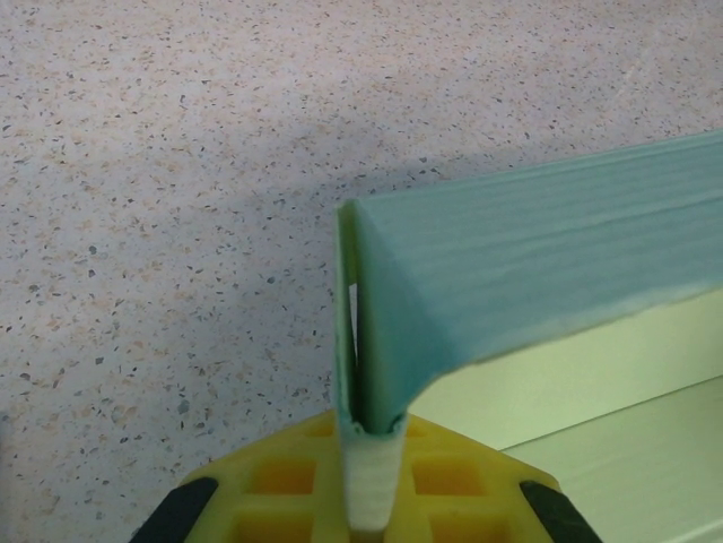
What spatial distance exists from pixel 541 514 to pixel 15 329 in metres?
0.199

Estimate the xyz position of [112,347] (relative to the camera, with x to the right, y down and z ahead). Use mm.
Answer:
(-99, 31, 174)

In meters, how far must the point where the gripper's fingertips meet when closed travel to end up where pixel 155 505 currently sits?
0.103

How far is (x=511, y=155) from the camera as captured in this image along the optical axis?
10.04 inches

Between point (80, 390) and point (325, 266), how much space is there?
10.9cm

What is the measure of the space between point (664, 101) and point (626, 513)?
27.7 centimetres

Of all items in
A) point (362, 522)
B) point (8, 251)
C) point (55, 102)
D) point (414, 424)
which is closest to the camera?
point (362, 522)

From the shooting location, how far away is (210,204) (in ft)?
0.700

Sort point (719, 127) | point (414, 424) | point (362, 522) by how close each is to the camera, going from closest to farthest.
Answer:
point (362, 522) → point (414, 424) → point (719, 127)

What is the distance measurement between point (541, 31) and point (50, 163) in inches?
13.07

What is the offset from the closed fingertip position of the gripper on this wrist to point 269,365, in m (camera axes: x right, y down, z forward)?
(-0.039, 0.004, 0.086)

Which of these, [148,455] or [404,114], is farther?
[404,114]

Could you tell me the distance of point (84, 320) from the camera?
0.178 metres

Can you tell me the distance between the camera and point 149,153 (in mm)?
224

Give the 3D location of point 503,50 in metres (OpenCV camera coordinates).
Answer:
(0.100, -0.155, 0.306)

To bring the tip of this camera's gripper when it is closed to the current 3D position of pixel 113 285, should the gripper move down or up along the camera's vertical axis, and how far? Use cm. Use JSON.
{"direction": "up", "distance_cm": 2.8}

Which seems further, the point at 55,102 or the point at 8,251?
the point at 55,102

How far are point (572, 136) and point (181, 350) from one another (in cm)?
25.1

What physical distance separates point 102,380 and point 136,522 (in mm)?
53

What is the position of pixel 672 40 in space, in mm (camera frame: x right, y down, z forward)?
(243, -180, 340)

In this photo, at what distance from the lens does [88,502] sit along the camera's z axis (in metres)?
0.148

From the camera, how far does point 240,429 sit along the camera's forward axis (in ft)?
0.543

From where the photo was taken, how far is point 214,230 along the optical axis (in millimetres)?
206

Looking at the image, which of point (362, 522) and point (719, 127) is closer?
point (362, 522)

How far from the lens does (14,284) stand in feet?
0.596

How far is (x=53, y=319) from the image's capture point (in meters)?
0.177

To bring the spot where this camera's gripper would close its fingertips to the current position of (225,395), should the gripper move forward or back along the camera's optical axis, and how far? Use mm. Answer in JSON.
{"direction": "forward", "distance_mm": 78}
